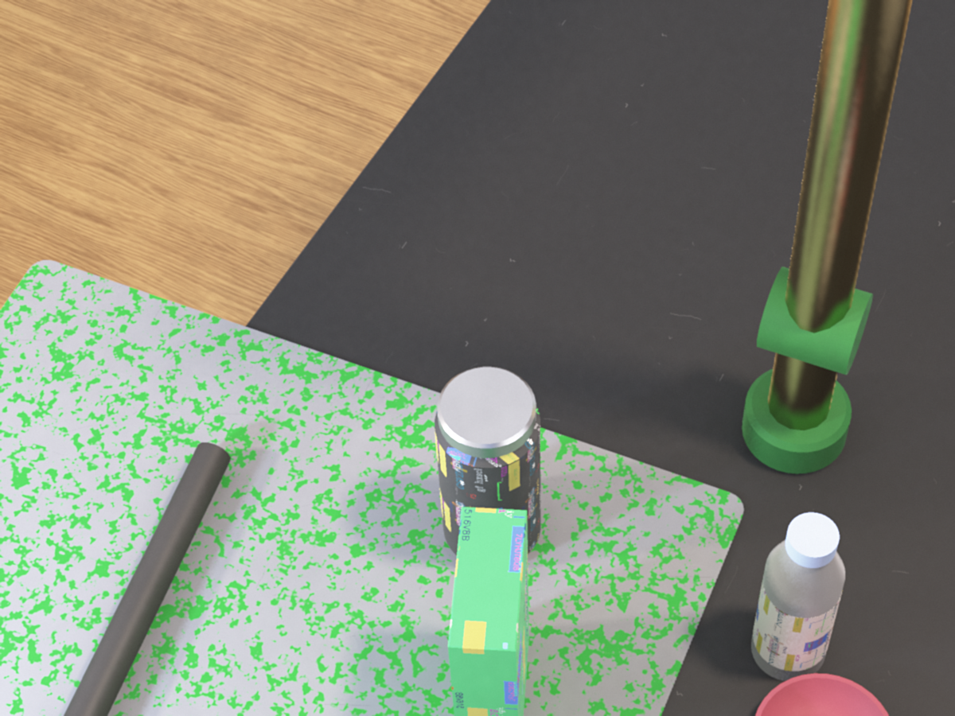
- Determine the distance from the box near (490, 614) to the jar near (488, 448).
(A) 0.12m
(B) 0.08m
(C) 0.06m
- A
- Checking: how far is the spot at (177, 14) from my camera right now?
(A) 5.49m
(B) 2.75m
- B
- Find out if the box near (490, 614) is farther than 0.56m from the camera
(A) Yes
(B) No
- A
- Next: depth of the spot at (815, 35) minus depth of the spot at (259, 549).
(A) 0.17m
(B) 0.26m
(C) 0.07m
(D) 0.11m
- B
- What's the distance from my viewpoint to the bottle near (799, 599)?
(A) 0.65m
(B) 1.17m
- B
